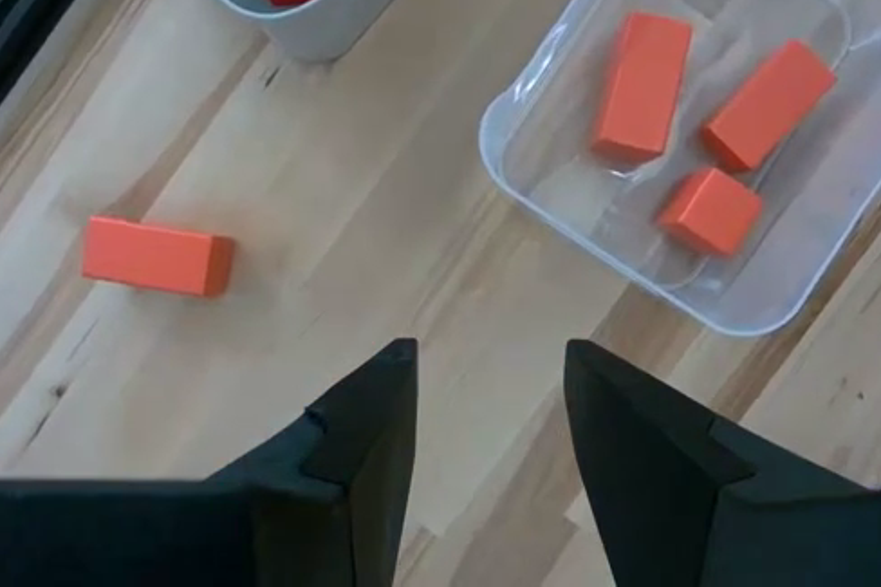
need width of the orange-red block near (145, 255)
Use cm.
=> 2.8 centimeters.
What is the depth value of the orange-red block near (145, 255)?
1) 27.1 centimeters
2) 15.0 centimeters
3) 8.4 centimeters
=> 1) 27.1 centimeters
